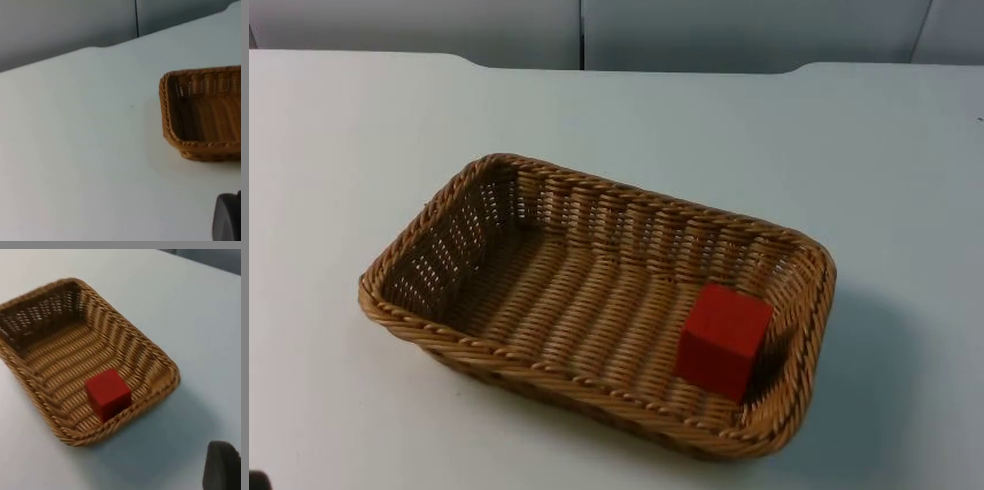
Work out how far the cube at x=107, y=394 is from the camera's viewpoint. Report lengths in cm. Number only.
43

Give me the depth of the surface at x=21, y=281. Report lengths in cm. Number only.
68

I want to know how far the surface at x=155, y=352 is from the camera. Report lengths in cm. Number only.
48

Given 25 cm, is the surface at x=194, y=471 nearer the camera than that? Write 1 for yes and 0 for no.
0

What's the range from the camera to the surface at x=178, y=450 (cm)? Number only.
45

